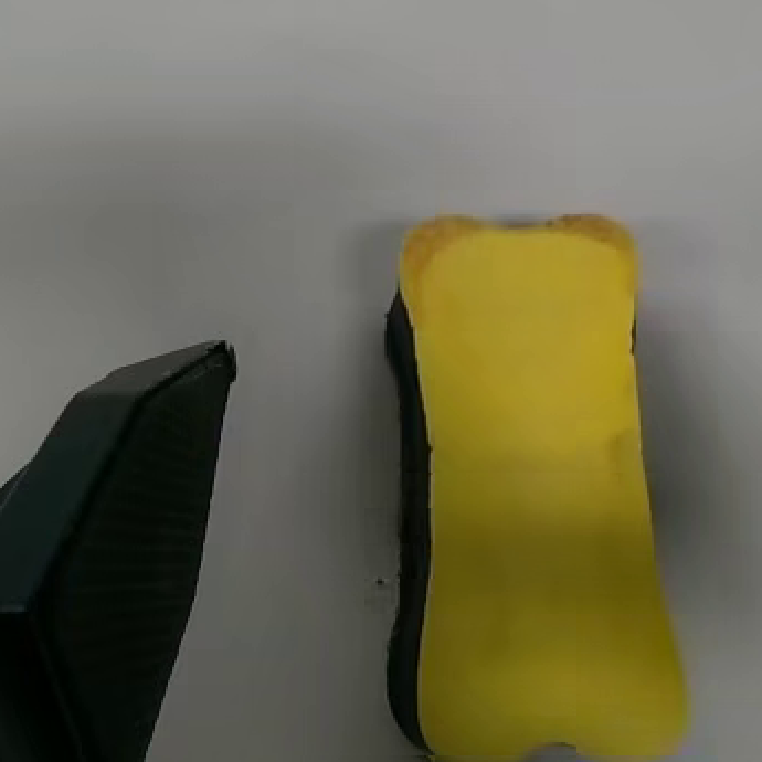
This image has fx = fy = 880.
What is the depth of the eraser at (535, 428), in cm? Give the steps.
True size ≈ 6.7 cm
Opposite edges: (534, 223), (538, 749)
Apparent size = √((538 - 534)² + (749 - 223)²) = 526 px
Depth = focal length · true size / apparent size = 880 · 6.7 / 526 = 11.2 cm
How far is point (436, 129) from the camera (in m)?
0.152
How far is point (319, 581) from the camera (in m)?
0.120
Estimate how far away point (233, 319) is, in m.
0.135
